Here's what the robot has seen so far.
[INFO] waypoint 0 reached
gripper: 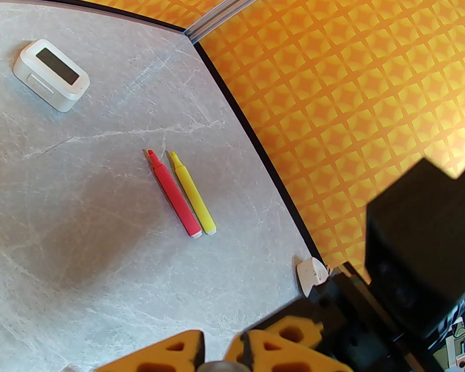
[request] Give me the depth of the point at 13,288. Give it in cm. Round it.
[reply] 17
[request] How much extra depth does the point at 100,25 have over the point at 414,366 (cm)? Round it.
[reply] 29
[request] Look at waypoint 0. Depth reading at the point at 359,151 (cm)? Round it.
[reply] 68
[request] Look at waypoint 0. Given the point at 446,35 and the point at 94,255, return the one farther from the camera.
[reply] point at 446,35
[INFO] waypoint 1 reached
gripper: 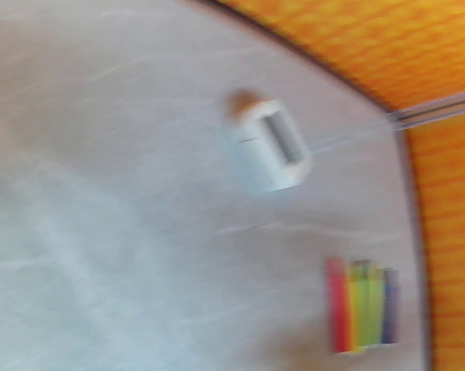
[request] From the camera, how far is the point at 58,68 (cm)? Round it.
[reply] 23
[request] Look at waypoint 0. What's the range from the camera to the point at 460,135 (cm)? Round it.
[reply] 57
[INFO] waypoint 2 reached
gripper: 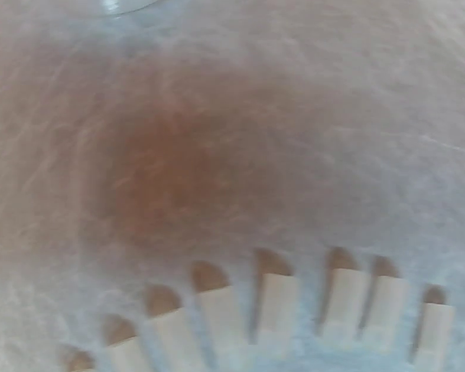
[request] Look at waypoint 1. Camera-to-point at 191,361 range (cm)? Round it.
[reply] 25
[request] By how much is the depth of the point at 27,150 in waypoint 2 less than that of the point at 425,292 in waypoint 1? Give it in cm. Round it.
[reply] 50
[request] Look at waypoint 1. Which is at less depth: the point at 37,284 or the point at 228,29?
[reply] point at 37,284
